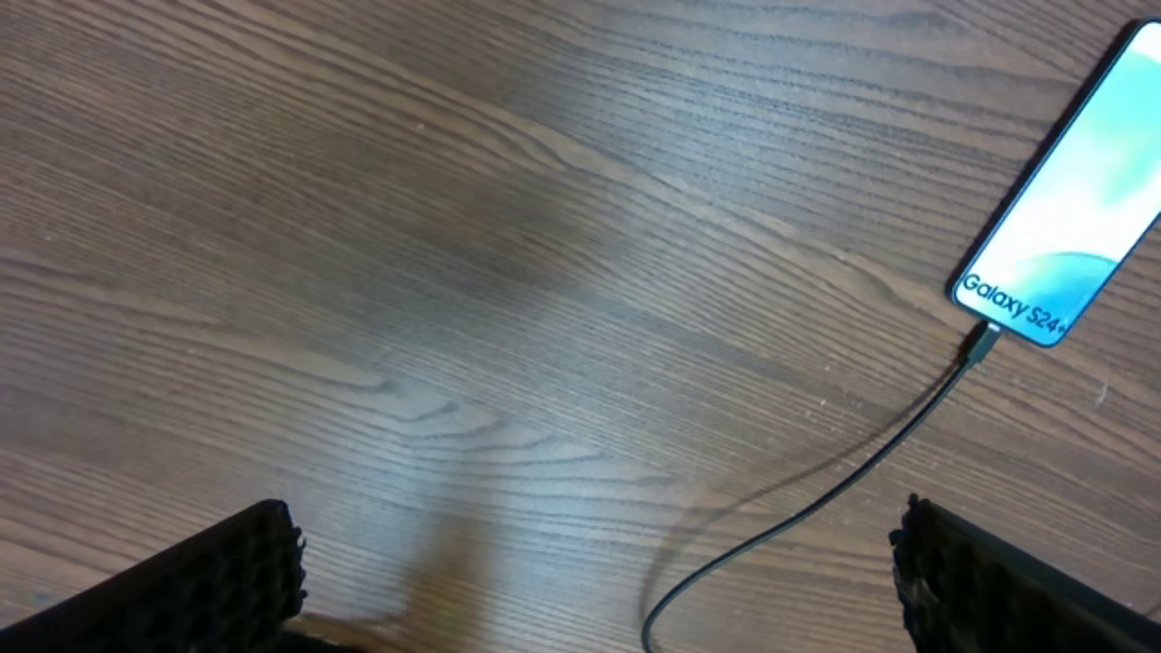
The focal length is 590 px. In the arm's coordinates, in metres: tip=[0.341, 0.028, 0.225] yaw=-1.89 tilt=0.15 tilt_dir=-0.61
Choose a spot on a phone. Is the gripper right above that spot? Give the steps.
Phone: at (1071, 200)
Where the gripper would land: (561, 256)
Offset right in the picture: about 0.268 m
Offset up in the picture: about 0.034 m
Picture right, in the arm's axes = (cos(yaw), sin(yaw)) = (cos(-1.89), sin(-1.89)) = (-0.314, -0.949)
Picture up, in the arm's axes = (-sin(yaw), cos(yaw)) = (0.949, -0.314)
Move = offset right * picture right + offset up * picture up = 0.268 * (-0.314, -0.949) + 0.034 * (0.949, -0.314) = (-0.052, -0.265) m
Goal = tip + move = (0.341, 0.028) + (-0.052, -0.265) = (0.289, -0.237) m
Distance to move = sqrt((-0.052)^2 + (-0.265)^2) = 0.270 m
Lined up (within 0.02 m)? 0.270 >= 0.02, so no
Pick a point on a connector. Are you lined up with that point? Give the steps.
Connector: at (982, 345)
Where the gripper would land: (561, 256)
Offset right in the picture: about 0.241 m
Offset up in the picture: about -0.049 m
Picture right, in the arm's axes = (cos(yaw), sin(yaw)) = (cos(-1.89), sin(-1.89)) = (-0.314, -0.949)
Picture up, in the arm's axes = (-sin(yaw), cos(yaw)) = (0.949, -0.314)
Move = offset right * picture right + offset up * picture up = 0.241 * (-0.314, -0.949) + (-0.049) * (0.949, -0.314) = (-0.122, -0.213) m
Goal = tip + move = (0.341, 0.028) + (-0.122, -0.213) = (0.219, -0.185) m
Distance to move = sqrt((-0.122)^2 + (-0.213)^2) = 0.245 m
Lined up (within 0.02 m)? 0.245 >= 0.02, so no
